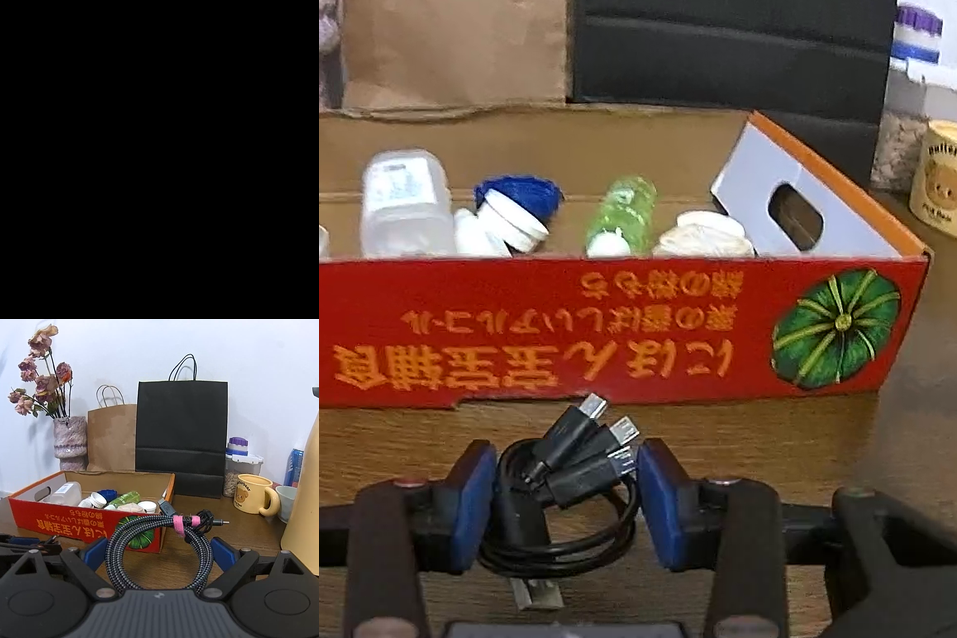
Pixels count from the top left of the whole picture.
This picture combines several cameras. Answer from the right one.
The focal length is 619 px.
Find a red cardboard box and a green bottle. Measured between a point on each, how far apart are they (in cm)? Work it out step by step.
Red cardboard box: at (523, 342), depth ≈ 22.4 cm
Green bottle: at (623, 214), depth ≈ 33.7 cm
Offset across the image ≈ 7.8 cm
Depth offset = 33.7 − 22.4 = 11.3 cm
Total distance = √(offset across the image² + depth offset²) = √(7.8² + 11.3²) = 13.7 cm
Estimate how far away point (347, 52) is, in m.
0.508
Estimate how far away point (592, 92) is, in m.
0.461
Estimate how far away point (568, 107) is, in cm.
40.0
